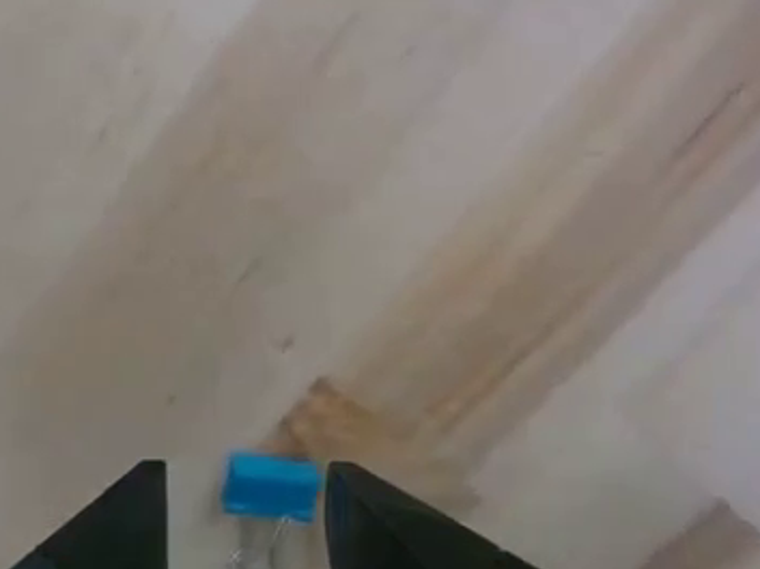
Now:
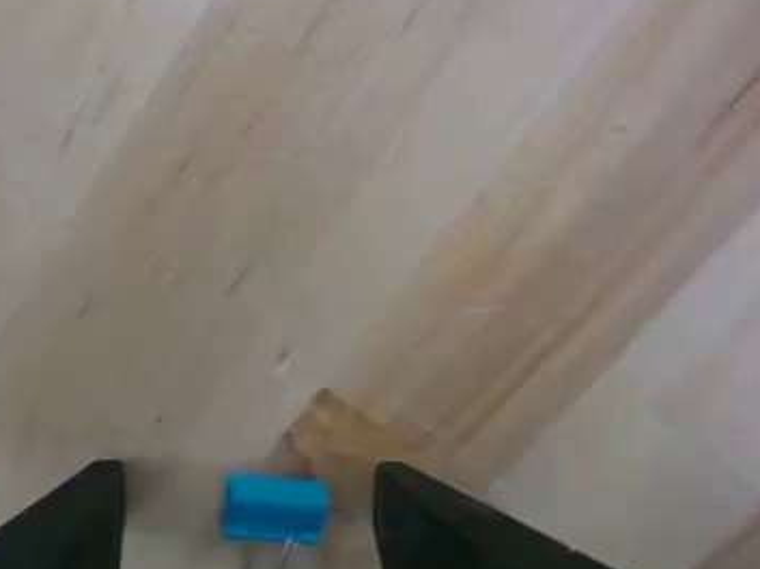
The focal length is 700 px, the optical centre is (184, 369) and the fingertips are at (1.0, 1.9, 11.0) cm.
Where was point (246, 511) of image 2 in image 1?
[245, 489]
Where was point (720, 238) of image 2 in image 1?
[682, 254]
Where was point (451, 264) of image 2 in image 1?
[440, 269]
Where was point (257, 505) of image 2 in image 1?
[255, 483]
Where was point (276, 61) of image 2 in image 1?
[294, 77]
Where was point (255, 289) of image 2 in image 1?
[262, 284]
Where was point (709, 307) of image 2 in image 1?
[671, 317]
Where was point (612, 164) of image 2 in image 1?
[587, 185]
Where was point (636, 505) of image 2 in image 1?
[598, 498]
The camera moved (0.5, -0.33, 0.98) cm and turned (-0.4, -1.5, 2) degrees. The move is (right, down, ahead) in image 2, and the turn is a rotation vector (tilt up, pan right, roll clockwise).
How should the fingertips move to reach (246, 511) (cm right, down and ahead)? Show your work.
Match in image 1: (245, 489)
Lens distortion: small
Without the rotation = (245, 489) rotated by (0.4, 1.5, -2) degrees = (268, 482)
Shift in y = 482 - 511 = -29 px
Pixels from centre = 482 - 369 = 113 px
Depth = (focal length * move down - pixels from centre * move ahead) / shift = (700 * (-0.33) - 113 * 0.98) / (-29) = (-231 - 110.74) / (-29) = -341.74 / (-29) = 11.8 cm
Right of the camera = (x - centre x) * depth / focal length = (246 - 184) * 11.8 / 700 = 1.0 cm
Down from the camera = (y - centre y) * depth / focal length = (511 - 369) * 11.8 / 700 = 2.4 cm
Offset = (right, down, depth) - fingertips = (1.0, 2.4, 11.8) - (1.0, 1.9, 11.0) = (0.0, 0.5, 0.8) cm
Would the fingertips close on that exact spot? maybe
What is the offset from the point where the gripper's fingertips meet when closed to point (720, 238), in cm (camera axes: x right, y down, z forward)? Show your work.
Match in image 1: (682, 254)
Lens distortion: small
Without the rotation = (682, 254) rotated by (0.4, 1.5, -2) degrees = (706, 229)
Shift in x = 706 - 720 = -14 px
Pixels from centre = 706 - 184 = 522 px
Depth = (focal length * move right - pixels from centre * move ahead) / shift = (700 * 0.5 - 522 * 0.98) / (-14) = (350 - 511.56) / (-14) = -161.56 / (-14) = 11.5 cm
Right of the camera = (x - centre x) * depth / focal length = (720 - 184) * 11.5 / 700 = 8.8 cm
Down from the camera = (y - centre y) * depth / focal length = (238 - 369) * 11.5 / 700 = -2.2 cm
Offset = (right, down, depth) - fingertips = (8.8, -2.2, 11.5) - (1.0, 1.9, 11.0) = (7.8, -4.1, 0.5) cm
Would the fingertips close on that exact spot? no
